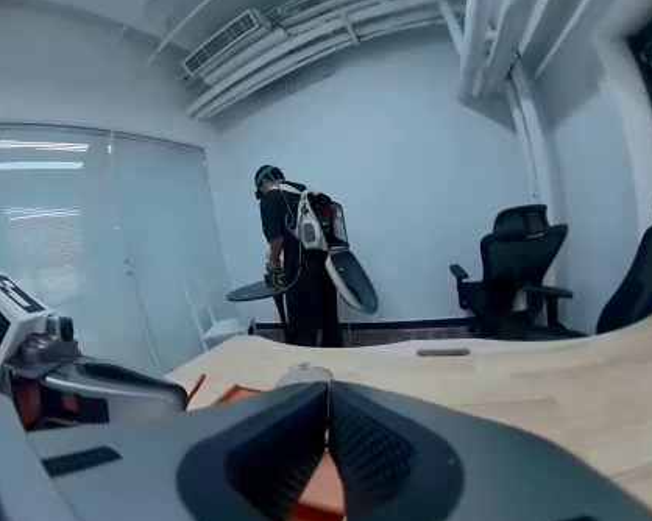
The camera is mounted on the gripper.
Question: Range to pixel <286, 202>?
Answer: 1.42 meters

Question: Let me know the depth of pixel <340, 94>.
Answer: 2.05 meters

Question: How far is pixel <172, 109> from pixel <464, 428>?
Answer: 3.19 meters

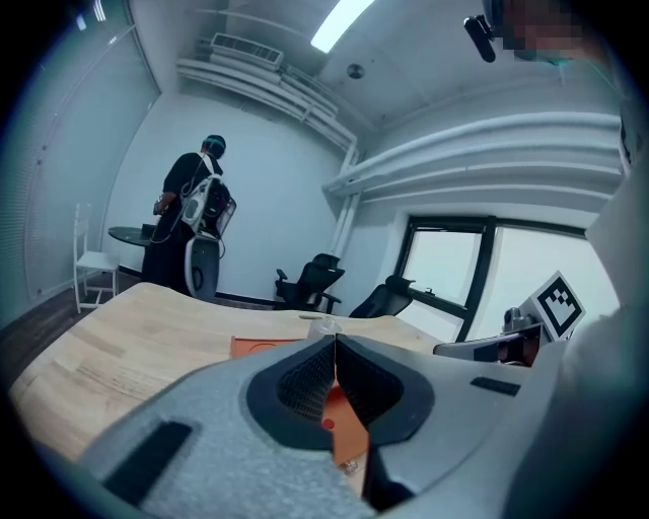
Question: Range to pixel <439, 186>?
Answer: 1.24 meters

Question: Let me know the depth of pixel <282, 268>.
Answer: 2.20 meters

Question: How far is pixel <439, 186> from pixel <426, 262>?
Answer: 0.82 meters

